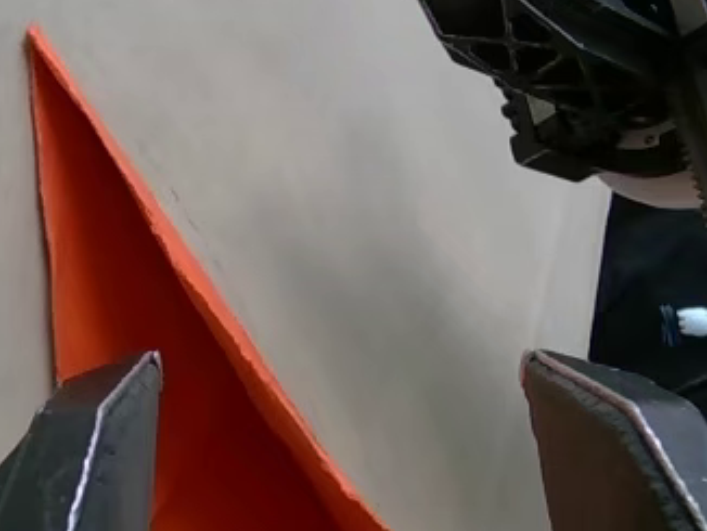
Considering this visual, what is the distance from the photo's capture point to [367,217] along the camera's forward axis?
279 millimetres

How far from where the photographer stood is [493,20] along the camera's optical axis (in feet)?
0.549

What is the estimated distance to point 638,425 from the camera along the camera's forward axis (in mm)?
77

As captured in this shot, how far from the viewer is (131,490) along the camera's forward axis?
8.0 centimetres

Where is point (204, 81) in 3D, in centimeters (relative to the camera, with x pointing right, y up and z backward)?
(-3.9, 4.7, -22.1)

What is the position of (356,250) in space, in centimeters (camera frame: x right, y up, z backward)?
(0.0, 0.4, -26.7)

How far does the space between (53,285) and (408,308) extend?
15.5cm

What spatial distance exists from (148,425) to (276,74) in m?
0.182

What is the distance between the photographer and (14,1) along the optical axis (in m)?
0.163

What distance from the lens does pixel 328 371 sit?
0.233m

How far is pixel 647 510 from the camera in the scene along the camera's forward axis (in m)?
0.070

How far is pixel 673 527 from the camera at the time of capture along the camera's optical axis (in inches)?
2.63

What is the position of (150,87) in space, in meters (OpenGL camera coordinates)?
(-0.047, 0.041, -0.198)

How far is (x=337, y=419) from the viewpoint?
0.228m

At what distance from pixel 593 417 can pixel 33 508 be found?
0.052m
